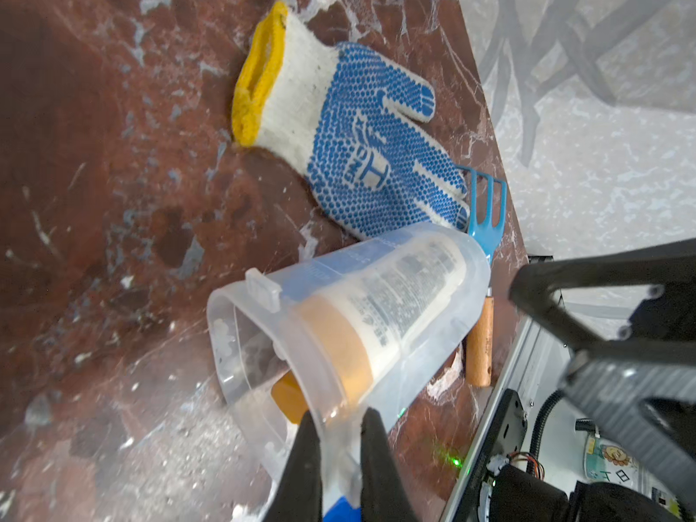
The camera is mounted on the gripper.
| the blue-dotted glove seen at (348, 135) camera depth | 18.0 cm |
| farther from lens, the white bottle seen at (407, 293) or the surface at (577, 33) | The surface at (577, 33) |
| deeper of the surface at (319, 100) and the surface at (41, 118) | The surface at (319, 100) |
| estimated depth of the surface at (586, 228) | 40.9 cm |
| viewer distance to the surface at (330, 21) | 18.7 cm |
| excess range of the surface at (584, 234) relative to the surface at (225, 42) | 27.2 cm |
